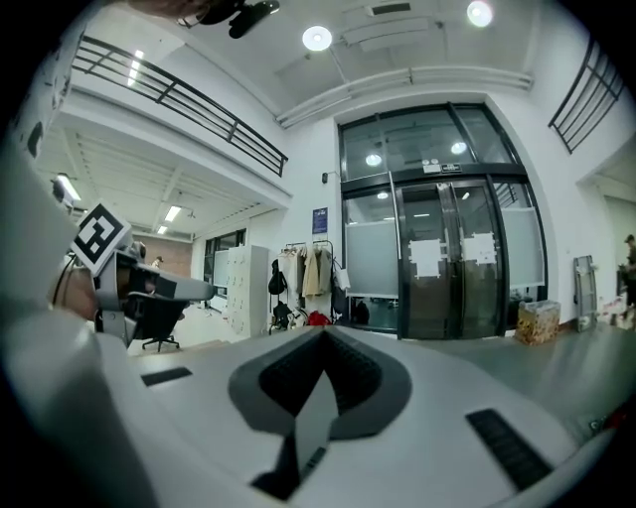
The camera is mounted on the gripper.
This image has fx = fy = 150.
Camera distance of the spot at [417, 272]?
2.11 metres
Depth ordering question: the spot at [390, 324] in front of the spot at [264, 279] relative to the camera? Yes or no?
Yes
Okay, the spot at [383, 122] versus the spot at [322, 383]: which one's closer to the camera?
The spot at [322, 383]
depth from camera for the spot at [246, 140]
2.45 metres
Find the depth of the spot at [317, 182].
2.80 metres
